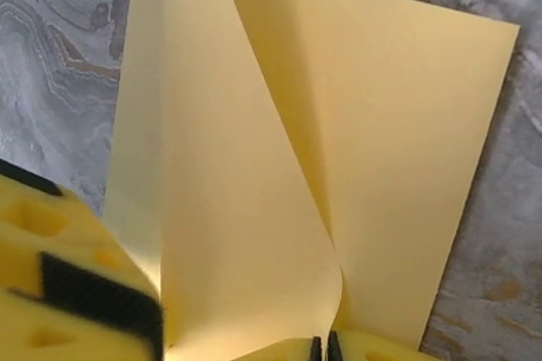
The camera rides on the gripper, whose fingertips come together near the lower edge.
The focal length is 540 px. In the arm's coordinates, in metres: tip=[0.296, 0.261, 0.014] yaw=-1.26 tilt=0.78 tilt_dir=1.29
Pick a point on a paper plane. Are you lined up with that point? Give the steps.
Paper plane: pixel (375, 127)
Where the gripper would land if lowered straight down: (339, 353)
Gap right in the image: about 0.010 m
Gap up in the image: about 0.040 m
Image right, in the arm's axes = (cos(yaw), sin(yaw)) = (cos(-1.26), sin(-1.26)) = (0.306, -0.952)
Image up, in the arm's axes = (-sin(yaw), cos(yaw)) = (0.952, 0.306)
Move = gap right * image right + gap up * image up = 0.010 * (0.306, -0.952) + 0.040 * (0.952, 0.306) = (0.041, 0.003) m
Target = tip + move = (0.296, 0.261) + (0.041, 0.003) = (0.337, 0.264) m
Length of the move = sqrt(0.041^2 + 0.003^2) = 0.041 m
Lined up (within 0.02 m)? 0.041 >= 0.02, so no
